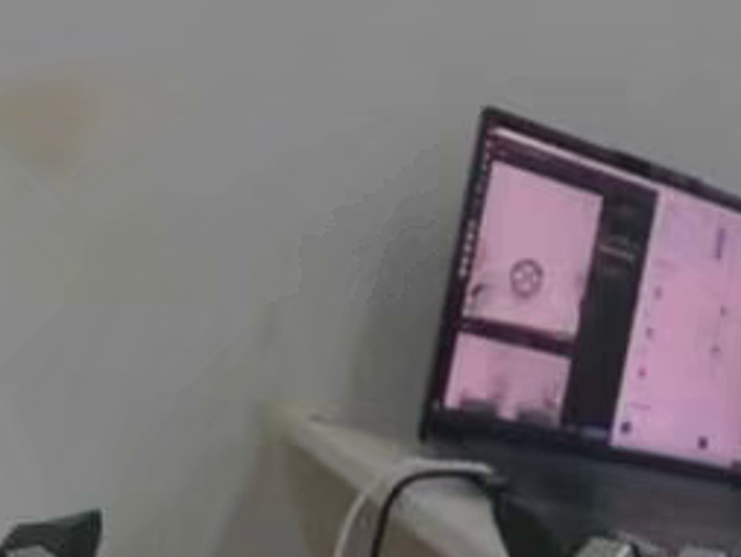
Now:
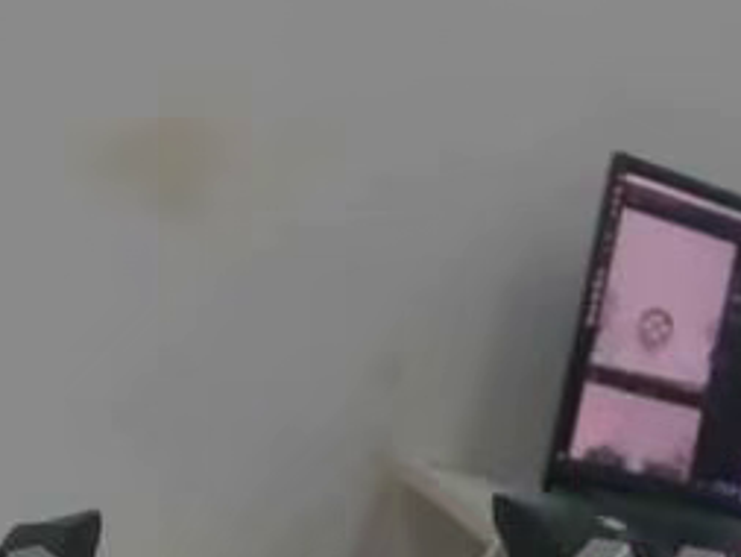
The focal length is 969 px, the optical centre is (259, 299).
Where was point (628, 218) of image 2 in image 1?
[498, 171]
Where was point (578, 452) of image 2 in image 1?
[452, 402]
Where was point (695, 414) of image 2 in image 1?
[565, 362]
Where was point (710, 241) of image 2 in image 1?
[577, 193]
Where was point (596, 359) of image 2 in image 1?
[468, 310]
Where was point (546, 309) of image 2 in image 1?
[422, 263]
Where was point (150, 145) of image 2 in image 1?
[14, 100]
